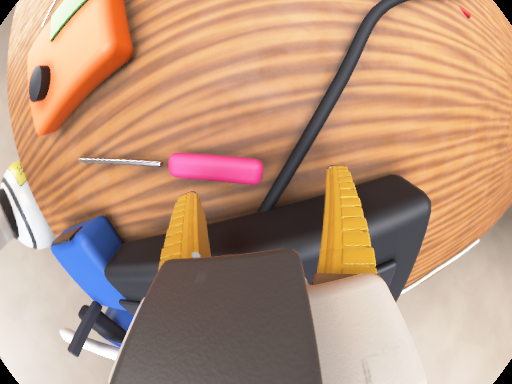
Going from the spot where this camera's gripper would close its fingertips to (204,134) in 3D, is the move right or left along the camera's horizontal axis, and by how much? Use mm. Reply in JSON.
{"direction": "left", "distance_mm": 64}

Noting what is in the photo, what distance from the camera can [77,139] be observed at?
0.19m

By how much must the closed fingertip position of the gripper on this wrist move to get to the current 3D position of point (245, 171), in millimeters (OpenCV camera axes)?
(-17, -21, 22)

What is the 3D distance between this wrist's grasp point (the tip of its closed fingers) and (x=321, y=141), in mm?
93

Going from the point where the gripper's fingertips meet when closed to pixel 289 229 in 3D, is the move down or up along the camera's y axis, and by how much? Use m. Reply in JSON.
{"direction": "down", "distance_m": 0.036}

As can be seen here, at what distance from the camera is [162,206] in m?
0.23

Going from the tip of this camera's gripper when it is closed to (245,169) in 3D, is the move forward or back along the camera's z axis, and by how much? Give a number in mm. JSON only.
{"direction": "forward", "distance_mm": 21}

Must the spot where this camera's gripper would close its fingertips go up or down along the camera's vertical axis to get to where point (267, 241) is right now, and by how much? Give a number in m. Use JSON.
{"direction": "down", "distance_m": 0.046}

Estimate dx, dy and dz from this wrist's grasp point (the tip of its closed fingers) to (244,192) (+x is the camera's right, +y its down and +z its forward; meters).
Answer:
(-0.020, 0.001, 0.055)

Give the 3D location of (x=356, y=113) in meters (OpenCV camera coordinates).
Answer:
(0.117, -0.091, 0.179)

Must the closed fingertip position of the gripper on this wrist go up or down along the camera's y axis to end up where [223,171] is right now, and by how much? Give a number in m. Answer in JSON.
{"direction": "up", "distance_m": 0.021}

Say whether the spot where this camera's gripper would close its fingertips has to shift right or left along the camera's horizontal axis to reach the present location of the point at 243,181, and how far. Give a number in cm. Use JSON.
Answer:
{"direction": "left", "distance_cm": 1.9}

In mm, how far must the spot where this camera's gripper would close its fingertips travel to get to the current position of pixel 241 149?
61

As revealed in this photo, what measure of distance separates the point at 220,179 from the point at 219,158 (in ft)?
0.07

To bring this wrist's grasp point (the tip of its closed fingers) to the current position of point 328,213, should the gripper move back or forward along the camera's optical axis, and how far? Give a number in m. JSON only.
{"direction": "back", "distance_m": 0.073}

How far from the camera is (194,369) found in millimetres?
15

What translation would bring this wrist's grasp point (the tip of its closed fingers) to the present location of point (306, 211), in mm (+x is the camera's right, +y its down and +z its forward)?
(47, 21, 19)

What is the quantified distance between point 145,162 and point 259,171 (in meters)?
0.14

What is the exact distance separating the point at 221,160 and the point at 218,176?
0.02 m

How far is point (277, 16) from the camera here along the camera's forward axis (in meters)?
0.13
